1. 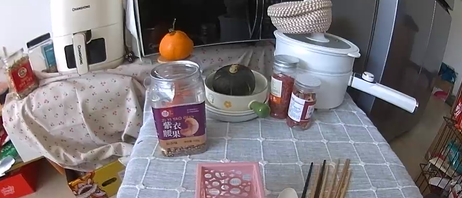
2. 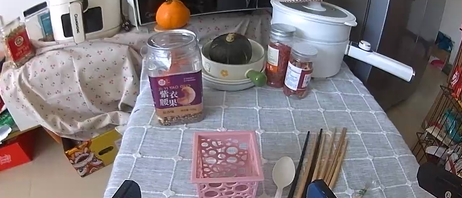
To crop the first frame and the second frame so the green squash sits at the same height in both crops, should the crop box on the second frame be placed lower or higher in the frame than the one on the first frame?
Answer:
Higher
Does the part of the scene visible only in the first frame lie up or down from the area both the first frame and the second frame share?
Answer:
Up
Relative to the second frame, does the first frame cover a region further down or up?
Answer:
Up
